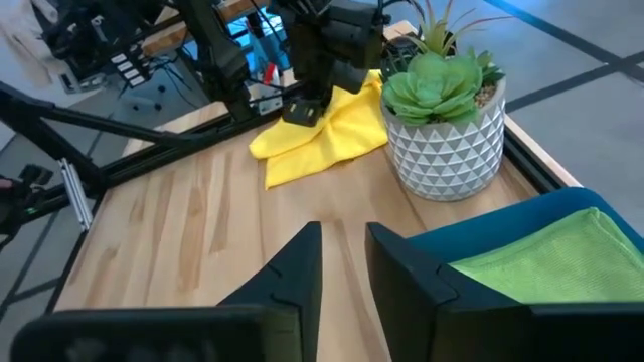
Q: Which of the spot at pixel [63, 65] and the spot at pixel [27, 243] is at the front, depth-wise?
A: spot at pixel [27, 243]
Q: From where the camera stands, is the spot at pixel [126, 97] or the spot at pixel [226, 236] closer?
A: spot at pixel [226, 236]
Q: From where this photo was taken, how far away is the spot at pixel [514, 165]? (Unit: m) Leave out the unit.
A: 0.411
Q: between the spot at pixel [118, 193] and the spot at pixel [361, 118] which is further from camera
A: spot at pixel [118, 193]
